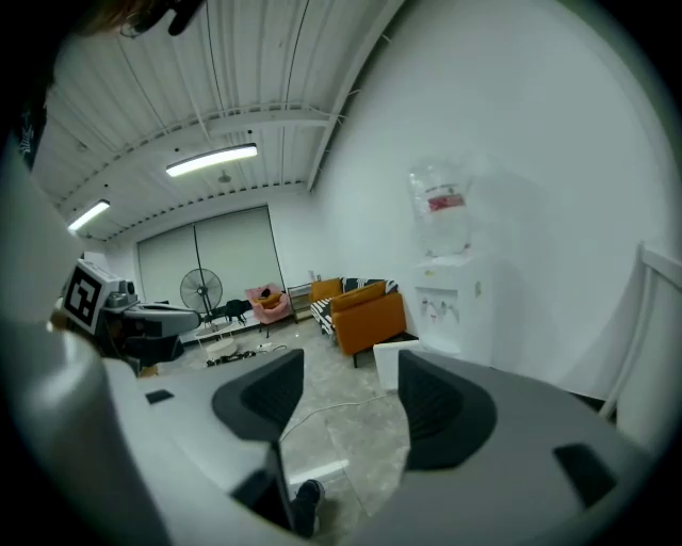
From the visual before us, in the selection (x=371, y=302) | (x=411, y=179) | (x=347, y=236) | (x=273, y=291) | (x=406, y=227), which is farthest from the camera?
(x=273, y=291)

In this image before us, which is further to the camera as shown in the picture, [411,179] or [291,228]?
[291,228]

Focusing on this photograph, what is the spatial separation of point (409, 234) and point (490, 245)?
0.62 m

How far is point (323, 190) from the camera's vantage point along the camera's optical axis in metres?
2.84

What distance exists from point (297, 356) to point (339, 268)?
2.87m

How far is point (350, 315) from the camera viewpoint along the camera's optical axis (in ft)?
4.27

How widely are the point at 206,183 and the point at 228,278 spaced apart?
76.23 inches

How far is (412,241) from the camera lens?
119.6 centimetres

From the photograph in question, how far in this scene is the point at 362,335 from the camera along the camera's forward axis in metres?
1.34

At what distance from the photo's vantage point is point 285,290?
3.27 m

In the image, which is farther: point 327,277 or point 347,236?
point 327,277

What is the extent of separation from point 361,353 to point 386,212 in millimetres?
1398

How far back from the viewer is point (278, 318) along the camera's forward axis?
2.72 meters

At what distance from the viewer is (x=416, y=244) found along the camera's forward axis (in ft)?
3.85

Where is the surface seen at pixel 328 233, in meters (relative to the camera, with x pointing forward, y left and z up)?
(3.071, 0.319, 0.784)

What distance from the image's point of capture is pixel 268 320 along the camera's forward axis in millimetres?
2587

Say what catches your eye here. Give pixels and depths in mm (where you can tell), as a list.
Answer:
- white water dispenser (447, 271)
- orange sofa (367, 315): 1357 mm
- fan (200, 290): 2289 mm

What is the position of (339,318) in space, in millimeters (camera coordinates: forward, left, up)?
(1269, 46, -364)
